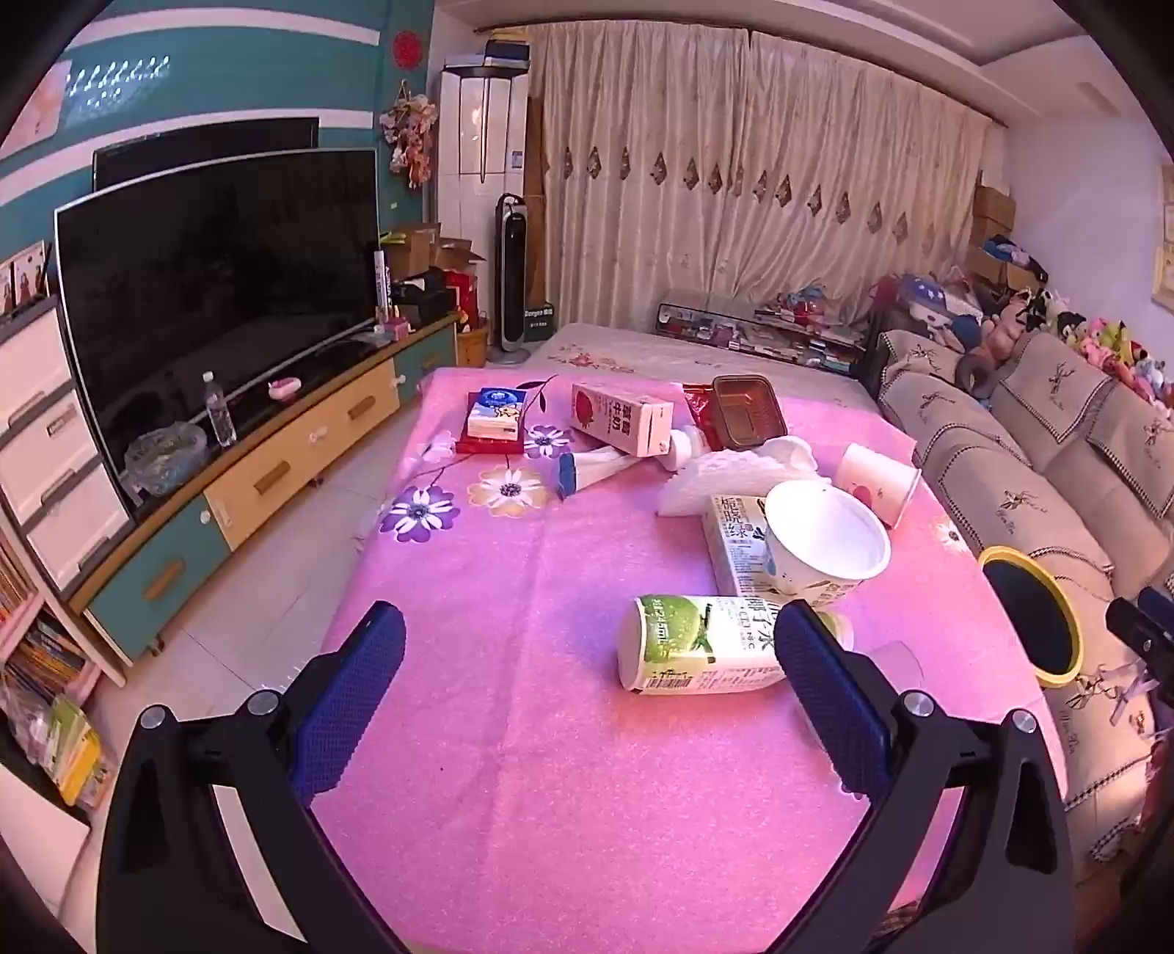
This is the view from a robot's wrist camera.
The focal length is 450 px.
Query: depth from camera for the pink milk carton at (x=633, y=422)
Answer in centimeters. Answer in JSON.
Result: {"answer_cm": 45.2}
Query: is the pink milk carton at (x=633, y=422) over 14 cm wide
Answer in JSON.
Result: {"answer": false}
